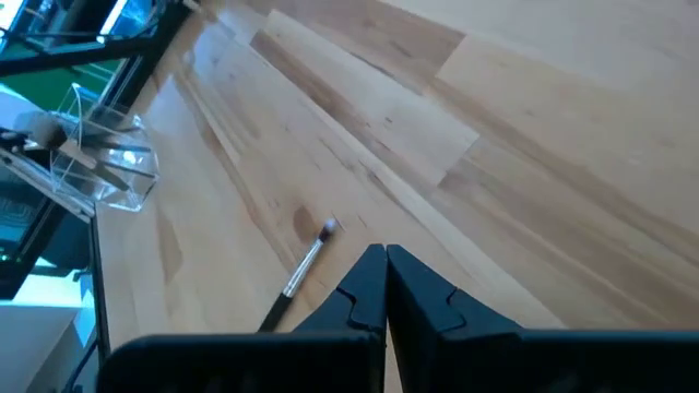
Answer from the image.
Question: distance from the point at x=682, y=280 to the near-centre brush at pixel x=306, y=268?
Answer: ~176 millimetres

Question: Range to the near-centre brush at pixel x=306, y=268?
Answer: ~220 millimetres

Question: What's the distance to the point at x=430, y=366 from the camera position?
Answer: ~63 millimetres

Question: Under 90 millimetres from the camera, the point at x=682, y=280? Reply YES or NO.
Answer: NO

